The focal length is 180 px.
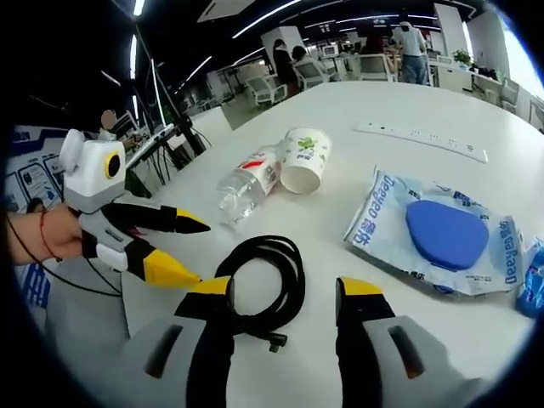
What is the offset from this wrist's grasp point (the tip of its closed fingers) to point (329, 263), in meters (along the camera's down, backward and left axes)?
(0.008, -0.035, -0.036)

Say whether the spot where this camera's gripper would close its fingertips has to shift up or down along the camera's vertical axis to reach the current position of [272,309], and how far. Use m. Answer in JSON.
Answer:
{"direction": "down", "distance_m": 0.044}

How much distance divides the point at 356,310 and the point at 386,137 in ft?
1.039

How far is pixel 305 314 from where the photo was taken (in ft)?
0.432

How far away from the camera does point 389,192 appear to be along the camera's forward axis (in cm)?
17.6

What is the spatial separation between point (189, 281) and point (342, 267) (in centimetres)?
13.5

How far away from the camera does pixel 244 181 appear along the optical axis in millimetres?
231

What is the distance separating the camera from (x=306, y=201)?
0.234 meters

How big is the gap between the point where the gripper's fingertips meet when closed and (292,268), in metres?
0.041

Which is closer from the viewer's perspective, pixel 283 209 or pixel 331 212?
pixel 331 212

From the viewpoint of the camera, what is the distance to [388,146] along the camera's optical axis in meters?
0.260

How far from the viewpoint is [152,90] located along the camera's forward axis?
0.395m

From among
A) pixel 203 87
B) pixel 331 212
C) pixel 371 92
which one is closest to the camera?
pixel 331 212

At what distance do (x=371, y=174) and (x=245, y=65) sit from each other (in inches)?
228.90

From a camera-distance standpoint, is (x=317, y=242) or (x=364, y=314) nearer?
(x=364, y=314)

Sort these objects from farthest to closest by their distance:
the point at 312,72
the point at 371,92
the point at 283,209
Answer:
the point at 312,72
the point at 371,92
the point at 283,209

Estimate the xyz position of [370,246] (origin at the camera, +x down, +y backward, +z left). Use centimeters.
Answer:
(4.5, -14.9, -8.3)

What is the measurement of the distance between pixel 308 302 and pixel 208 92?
18.723 feet

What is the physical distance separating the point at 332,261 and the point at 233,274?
0.110 metres

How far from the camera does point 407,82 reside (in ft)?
5.252

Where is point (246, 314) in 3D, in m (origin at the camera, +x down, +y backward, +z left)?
(0.114, -0.147, 0.033)

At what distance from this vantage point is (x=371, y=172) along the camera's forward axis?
0.755 feet

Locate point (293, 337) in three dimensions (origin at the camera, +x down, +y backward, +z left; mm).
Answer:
(119, -119, -11)

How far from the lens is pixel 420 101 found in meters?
0.365

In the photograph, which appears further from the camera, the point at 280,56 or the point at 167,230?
the point at 280,56

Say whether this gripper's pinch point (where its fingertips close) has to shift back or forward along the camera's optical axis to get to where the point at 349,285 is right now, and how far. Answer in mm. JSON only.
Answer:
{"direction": "back", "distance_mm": 41}

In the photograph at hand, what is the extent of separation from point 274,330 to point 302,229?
4.53 inches
